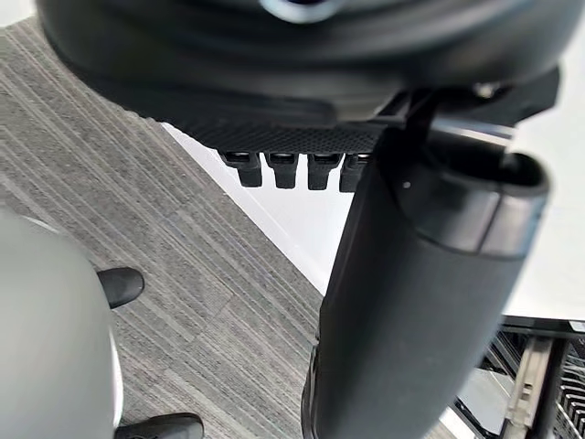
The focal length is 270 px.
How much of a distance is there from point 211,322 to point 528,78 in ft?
2.044

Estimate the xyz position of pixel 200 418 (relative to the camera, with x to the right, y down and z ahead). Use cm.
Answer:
(-21.3, 37.1, 54.8)

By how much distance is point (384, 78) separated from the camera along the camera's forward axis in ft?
0.145

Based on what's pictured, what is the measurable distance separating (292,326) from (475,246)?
66.1cm

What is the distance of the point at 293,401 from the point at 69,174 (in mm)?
663

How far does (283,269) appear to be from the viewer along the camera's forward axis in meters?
0.669

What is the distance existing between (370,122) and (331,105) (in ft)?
0.036

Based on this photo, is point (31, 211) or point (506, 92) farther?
point (31, 211)

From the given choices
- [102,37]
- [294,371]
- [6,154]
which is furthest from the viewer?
[294,371]

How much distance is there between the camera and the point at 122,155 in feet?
1.775

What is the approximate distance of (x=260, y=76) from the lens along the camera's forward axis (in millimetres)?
44

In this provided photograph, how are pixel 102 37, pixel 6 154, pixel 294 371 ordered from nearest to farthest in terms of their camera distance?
pixel 102 37 < pixel 6 154 < pixel 294 371

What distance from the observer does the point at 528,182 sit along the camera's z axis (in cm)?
4.4

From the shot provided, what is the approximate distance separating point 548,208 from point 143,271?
61.4 centimetres

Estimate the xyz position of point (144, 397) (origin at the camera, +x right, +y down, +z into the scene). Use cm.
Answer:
(-30.4, 30.7, 51.1)

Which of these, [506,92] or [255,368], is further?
[255,368]

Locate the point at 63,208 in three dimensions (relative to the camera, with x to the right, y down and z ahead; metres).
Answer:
(-0.441, -0.047, 0.491)

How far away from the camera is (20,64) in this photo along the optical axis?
485 millimetres

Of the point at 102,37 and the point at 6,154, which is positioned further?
the point at 6,154

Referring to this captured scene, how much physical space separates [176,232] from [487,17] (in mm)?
611

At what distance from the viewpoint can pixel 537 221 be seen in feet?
0.140

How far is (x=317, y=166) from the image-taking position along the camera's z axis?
0.117m

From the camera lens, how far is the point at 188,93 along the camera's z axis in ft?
0.157
